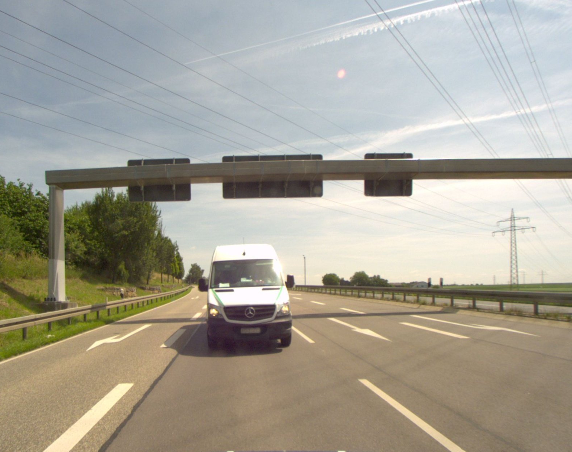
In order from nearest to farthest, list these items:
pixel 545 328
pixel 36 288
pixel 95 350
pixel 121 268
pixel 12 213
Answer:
1. pixel 95 350
2. pixel 545 328
3. pixel 36 288
4. pixel 12 213
5. pixel 121 268

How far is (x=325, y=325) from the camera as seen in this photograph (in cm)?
1171

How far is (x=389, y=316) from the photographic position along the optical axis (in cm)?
1424

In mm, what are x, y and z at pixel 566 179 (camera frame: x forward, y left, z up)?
(17813, -12306, 1782)

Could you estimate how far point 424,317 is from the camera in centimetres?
1342

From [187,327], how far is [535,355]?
9.66 meters

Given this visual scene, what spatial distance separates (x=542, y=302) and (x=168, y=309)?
1712 centimetres

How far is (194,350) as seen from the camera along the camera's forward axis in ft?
24.4

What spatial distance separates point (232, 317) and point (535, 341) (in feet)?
24.1

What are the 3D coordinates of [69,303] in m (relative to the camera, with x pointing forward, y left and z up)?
(13.56, 10.12, -3.47)

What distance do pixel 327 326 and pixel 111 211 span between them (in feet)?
67.2

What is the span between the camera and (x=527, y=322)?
10.9 m

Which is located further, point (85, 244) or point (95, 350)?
point (85, 244)

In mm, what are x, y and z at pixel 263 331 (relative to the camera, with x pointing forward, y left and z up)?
(6761, 484, -2226)

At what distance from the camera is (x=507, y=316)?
12097mm

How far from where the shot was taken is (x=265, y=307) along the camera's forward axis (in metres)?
6.89

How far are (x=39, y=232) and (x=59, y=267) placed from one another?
847 centimetres

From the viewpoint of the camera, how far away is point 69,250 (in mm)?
20882

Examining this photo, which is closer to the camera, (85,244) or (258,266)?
(258,266)

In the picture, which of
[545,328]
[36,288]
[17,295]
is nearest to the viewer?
[545,328]

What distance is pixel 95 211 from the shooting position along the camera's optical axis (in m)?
24.1

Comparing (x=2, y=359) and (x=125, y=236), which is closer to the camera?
(x=2, y=359)

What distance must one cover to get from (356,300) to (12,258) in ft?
68.3
